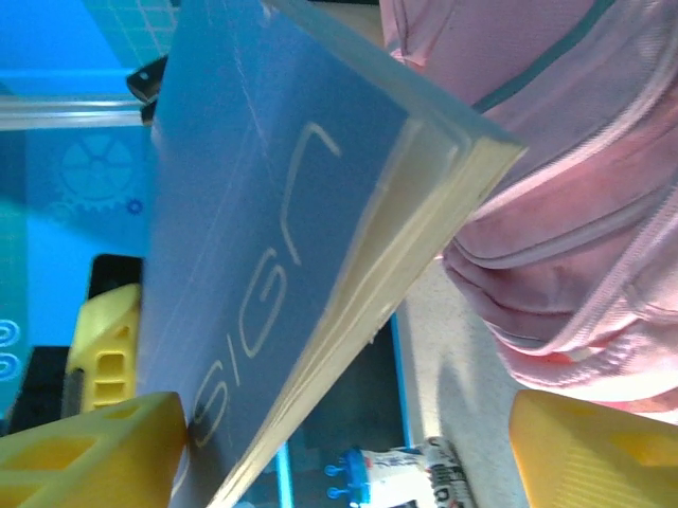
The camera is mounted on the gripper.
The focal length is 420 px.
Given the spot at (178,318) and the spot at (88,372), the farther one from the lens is the spot at (88,372).
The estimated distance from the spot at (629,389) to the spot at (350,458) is fifty-one centimetres.
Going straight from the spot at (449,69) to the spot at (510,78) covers eight centimetres.
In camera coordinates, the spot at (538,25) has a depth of nineteen centimetres.
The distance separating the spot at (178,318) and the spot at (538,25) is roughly twenty centimetres.
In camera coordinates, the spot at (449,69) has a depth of twenty-eight centimetres.
